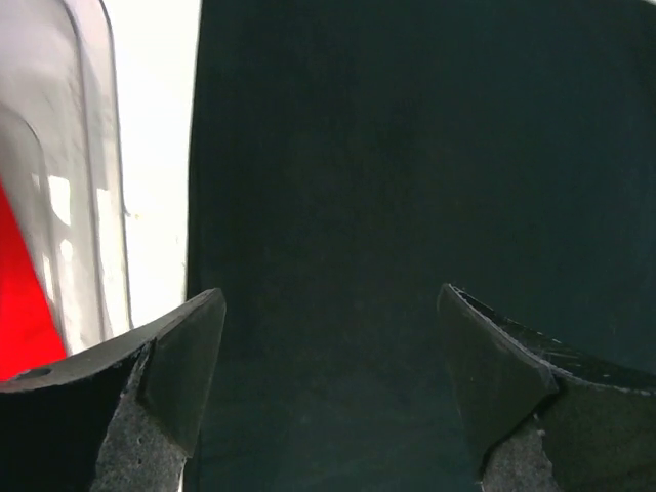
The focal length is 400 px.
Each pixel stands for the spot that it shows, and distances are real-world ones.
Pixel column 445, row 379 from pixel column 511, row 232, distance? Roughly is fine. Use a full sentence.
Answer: The Euclidean distance from pixel column 445, row 379 to pixel column 511, row 232 measures 15 cm.
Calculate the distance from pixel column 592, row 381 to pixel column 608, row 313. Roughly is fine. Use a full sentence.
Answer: The segment joining pixel column 592, row 381 and pixel column 608, row 313 has a length of 42 cm.
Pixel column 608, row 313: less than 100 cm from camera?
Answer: yes
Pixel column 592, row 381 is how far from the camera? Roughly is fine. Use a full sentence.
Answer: The distance between the camera and pixel column 592, row 381 comes out to 6 cm.
